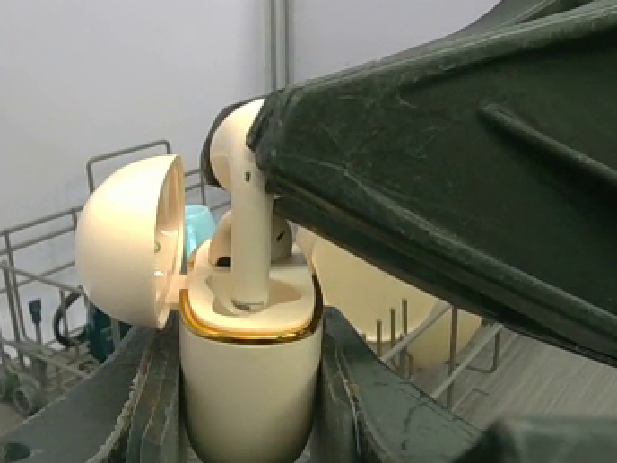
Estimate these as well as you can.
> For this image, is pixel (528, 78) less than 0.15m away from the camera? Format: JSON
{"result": true}
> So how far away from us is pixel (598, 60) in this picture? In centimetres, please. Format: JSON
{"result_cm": 11.8}
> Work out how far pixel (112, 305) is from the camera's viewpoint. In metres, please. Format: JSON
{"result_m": 0.122}
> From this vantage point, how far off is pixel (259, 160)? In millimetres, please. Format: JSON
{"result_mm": 100}
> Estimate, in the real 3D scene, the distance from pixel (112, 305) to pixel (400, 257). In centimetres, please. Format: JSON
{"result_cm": 5.0}
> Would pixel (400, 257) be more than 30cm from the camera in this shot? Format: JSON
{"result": false}
